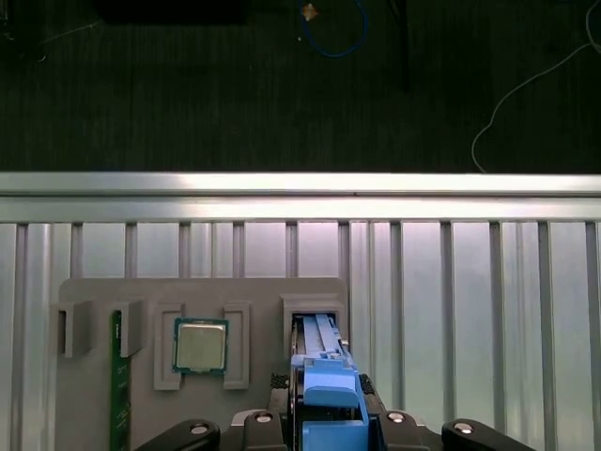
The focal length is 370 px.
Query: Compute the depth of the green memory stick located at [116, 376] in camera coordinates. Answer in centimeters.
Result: 24.3 cm
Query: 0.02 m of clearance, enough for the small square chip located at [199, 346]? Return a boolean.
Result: False
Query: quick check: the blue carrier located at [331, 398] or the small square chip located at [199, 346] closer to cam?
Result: The blue carrier
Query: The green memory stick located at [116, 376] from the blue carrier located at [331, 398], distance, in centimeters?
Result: 18.4 cm
